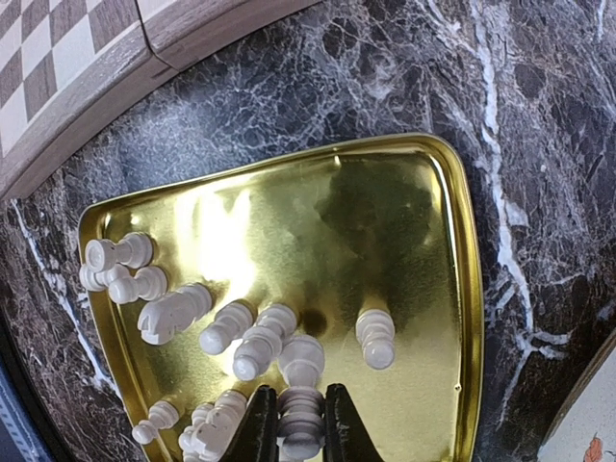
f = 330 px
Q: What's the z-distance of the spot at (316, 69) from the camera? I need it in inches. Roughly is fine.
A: Approx. 5 inches
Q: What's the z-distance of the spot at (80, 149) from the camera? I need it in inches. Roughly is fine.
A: Approx. 6 inches
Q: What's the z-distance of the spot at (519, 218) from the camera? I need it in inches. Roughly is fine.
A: Approx. 5 inches
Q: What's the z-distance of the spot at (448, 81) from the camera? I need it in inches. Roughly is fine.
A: Approx. 5 inches
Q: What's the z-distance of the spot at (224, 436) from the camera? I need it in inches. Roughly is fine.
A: Approx. 5 inches
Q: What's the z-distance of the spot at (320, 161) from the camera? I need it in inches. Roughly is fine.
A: Approx. 5 inches
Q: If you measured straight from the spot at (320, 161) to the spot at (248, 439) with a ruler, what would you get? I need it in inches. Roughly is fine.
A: Approx. 4 inches
